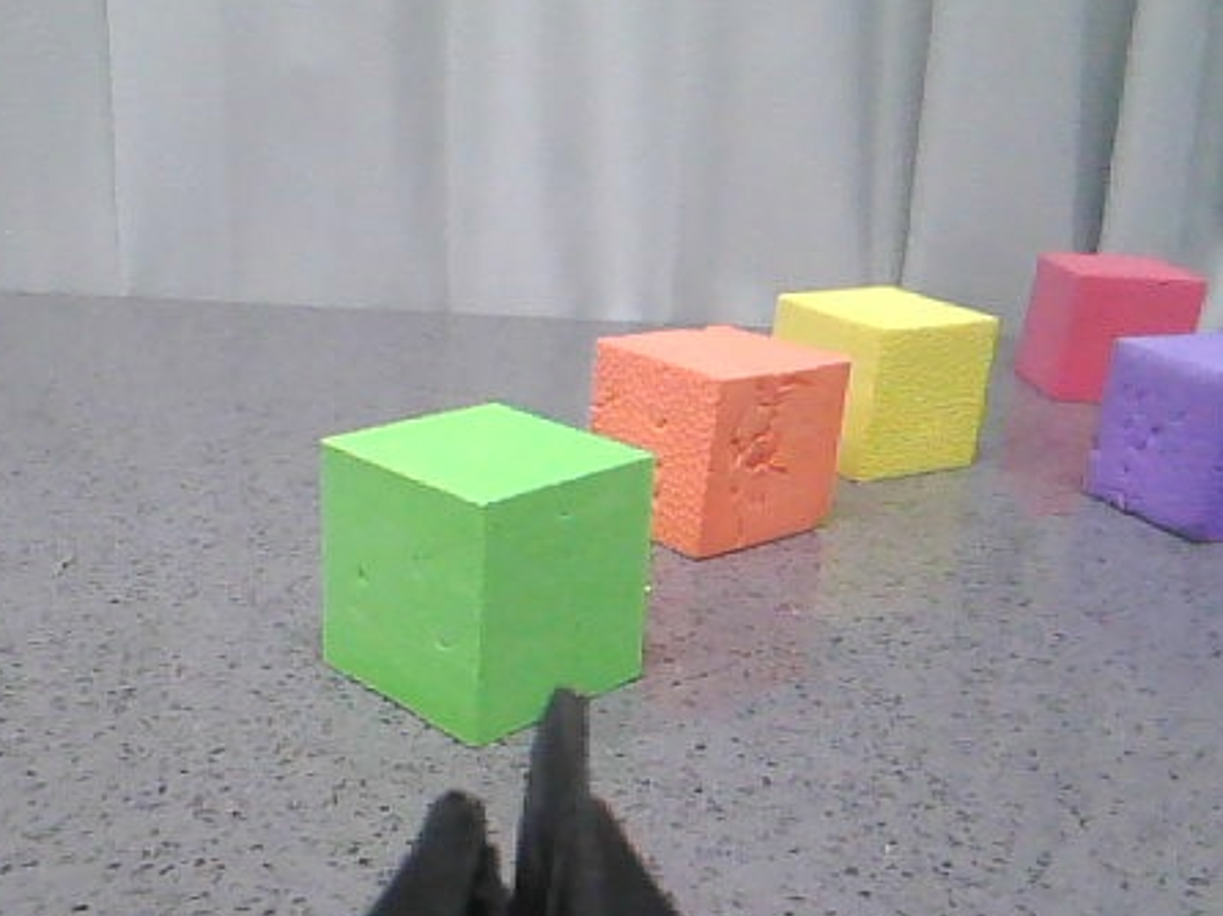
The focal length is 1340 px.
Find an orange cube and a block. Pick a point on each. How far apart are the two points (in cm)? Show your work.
Orange cube: at (736, 412), depth ≈ 42.3 cm
Block: at (486, 525), depth ≈ 29.9 cm
Offset in the image plane ≈ 8.5 cm
Depth offset = 42.3 - 29.9 = 12.4 cm
Total distance = √(offset in the image plane² + depth offset²) = √(8.5² + 12.4²) = 15.0 cm
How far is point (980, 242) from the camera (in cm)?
75.5
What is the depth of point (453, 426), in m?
0.349
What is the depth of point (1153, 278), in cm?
62.5
